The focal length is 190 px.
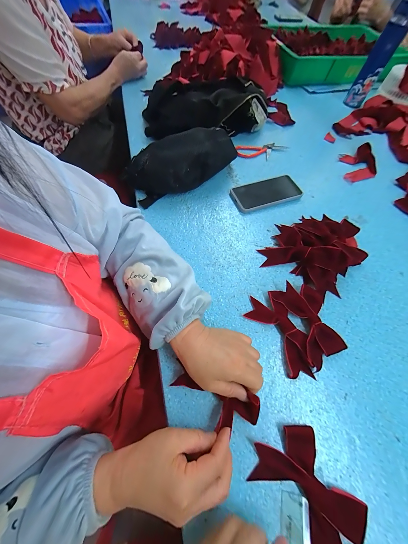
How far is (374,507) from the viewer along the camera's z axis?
0.23 m

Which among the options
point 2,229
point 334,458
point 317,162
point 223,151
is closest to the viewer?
point 2,229

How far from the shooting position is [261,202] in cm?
44.4

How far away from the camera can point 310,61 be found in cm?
66.5

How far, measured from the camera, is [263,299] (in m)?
0.35

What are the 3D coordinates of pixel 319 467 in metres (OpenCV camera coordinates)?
(0.148, 0.251, 0.249)

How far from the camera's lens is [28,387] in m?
0.17

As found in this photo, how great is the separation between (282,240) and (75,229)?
0.36 metres

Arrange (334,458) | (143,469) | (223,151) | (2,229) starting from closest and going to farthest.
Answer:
(2,229), (143,469), (334,458), (223,151)

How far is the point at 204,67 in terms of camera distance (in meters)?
0.60

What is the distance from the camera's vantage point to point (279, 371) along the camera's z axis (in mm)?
298

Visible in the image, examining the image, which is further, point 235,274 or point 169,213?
point 169,213

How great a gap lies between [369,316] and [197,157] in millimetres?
441

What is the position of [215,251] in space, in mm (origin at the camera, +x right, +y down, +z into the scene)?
(22, -42, 391)

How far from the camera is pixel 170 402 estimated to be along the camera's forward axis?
0.27 meters

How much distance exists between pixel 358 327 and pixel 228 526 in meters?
0.32

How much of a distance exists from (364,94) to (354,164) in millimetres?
331

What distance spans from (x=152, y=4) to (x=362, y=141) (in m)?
1.45

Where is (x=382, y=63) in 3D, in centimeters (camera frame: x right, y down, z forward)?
(54.3, -63.6, 59.3)

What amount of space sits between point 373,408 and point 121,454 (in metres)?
0.34

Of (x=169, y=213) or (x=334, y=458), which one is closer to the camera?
(x=334, y=458)

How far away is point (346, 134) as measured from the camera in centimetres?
60.7
